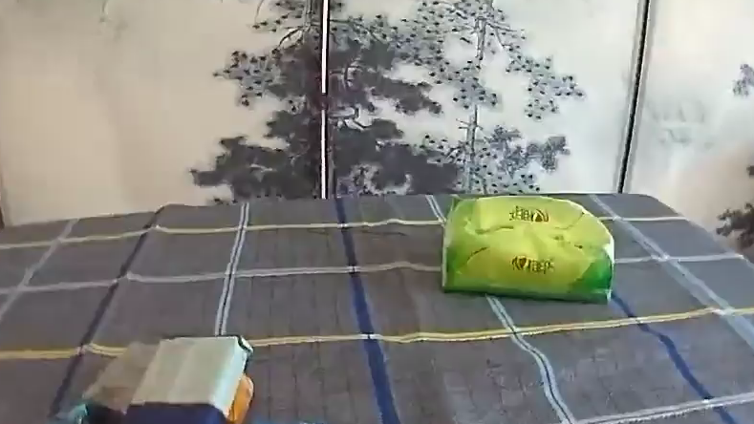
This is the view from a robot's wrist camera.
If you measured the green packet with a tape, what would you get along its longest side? 135 millimeters
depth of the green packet 454 millimeters
